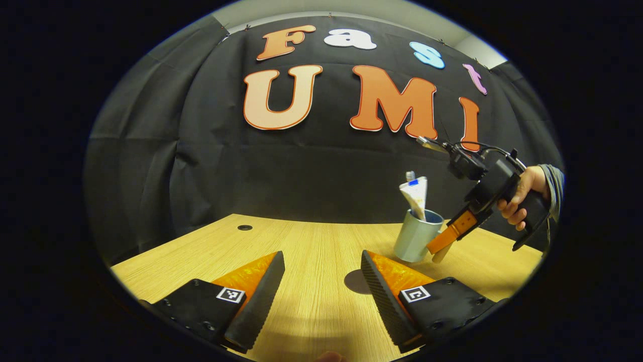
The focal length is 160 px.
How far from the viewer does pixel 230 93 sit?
486mm

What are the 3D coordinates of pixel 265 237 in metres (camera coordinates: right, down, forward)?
(-0.177, 0.183, 0.465)

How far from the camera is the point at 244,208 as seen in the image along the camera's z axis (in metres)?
0.614

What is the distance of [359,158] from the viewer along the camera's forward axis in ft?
1.839

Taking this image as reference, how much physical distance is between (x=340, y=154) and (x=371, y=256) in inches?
18.72

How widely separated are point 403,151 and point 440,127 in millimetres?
249

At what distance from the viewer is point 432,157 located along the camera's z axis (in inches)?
21.76

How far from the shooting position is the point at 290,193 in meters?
0.598

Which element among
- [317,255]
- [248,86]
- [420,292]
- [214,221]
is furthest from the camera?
[214,221]

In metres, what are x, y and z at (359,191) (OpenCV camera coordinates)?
(0.143, 0.021, 0.594)

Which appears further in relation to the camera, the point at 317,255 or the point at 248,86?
the point at 248,86

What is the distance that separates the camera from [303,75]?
0.470m

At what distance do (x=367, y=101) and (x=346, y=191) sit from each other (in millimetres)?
391

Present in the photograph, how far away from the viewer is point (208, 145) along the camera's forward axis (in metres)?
0.508

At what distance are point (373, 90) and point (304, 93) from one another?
0.259 m

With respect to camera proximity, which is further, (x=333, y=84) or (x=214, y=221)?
(x=214, y=221)

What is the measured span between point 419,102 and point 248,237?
2.790 ft

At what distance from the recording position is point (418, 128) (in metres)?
0.517

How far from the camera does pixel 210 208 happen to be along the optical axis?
0.574 meters

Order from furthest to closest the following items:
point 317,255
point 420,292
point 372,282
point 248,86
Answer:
point 248,86 > point 317,255 > point 372,282 > point 420,292

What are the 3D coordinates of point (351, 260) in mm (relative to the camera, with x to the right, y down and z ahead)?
(79, 218, 374)

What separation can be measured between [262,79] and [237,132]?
27.0 cm

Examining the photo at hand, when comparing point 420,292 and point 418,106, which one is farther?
point 418,106
